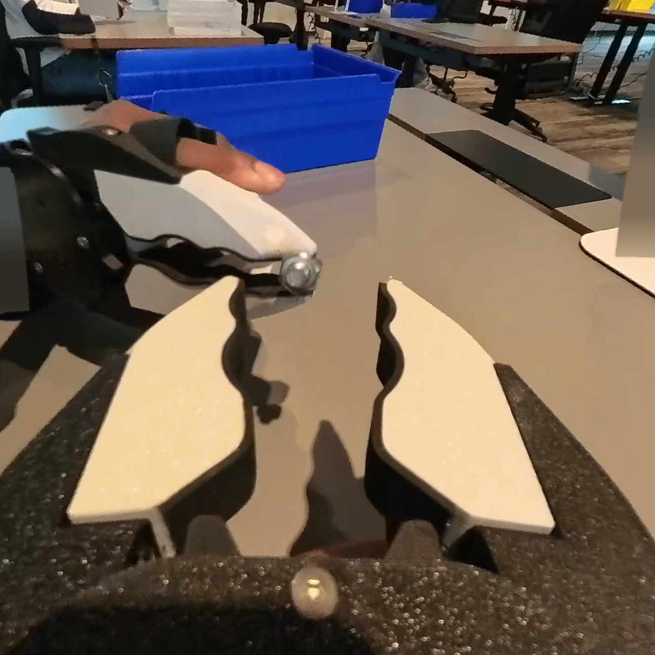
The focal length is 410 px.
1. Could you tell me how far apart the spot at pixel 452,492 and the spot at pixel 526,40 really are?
~2921 millimetres
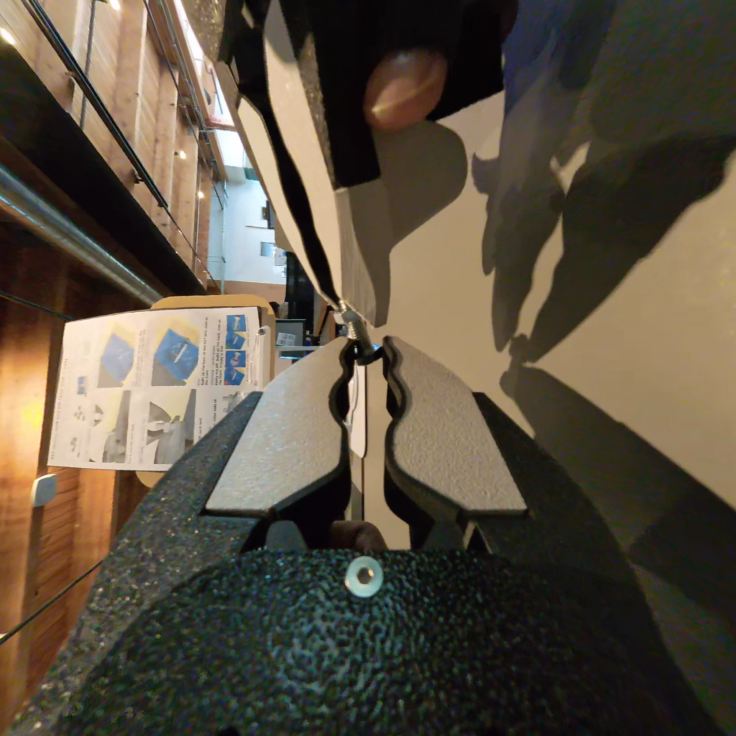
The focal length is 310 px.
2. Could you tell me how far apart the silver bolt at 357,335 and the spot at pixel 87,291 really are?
~5023 millimetres
